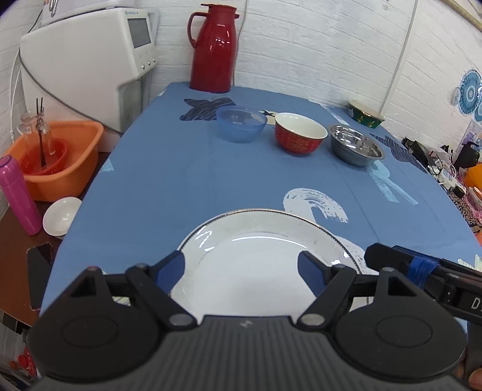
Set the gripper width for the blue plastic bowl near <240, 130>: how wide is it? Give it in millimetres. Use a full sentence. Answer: The blue plastic bowl near <240, 130> is roughly 85 mm across.
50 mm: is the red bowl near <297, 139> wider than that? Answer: Yes
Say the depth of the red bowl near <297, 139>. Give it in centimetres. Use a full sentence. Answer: The z-distance from the camera to the red bowl near <297, 139> is 37.9 cm.
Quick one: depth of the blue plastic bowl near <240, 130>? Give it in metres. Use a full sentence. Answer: From where the picture was taken, the blue plastic bowl near <240, 130> is about 0.386 m away.
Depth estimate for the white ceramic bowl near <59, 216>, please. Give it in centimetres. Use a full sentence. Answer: The white ceramic bowl near <59, 216> lies at roughly 36.7 cm from the camera.
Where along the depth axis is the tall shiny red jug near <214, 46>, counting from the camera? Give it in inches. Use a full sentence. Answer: The estimated depth of the tall shiny red jug near <214, 46> from the camera is 21.5 in.
